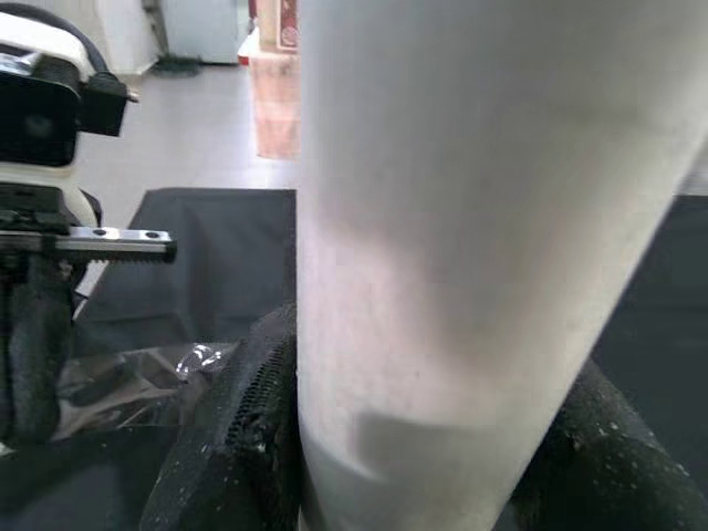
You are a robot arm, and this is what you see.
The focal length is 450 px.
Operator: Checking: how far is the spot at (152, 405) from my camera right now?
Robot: Looks like 0.239 metres.
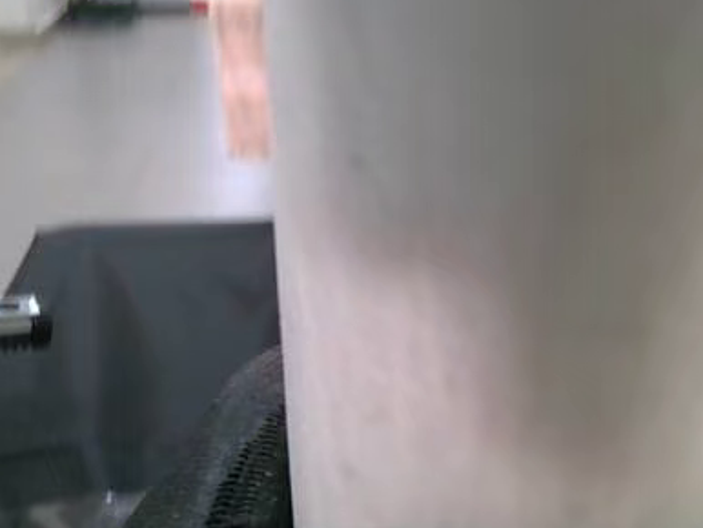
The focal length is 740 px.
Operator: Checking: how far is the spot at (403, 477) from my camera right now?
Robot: Looks like 0.054 metres.
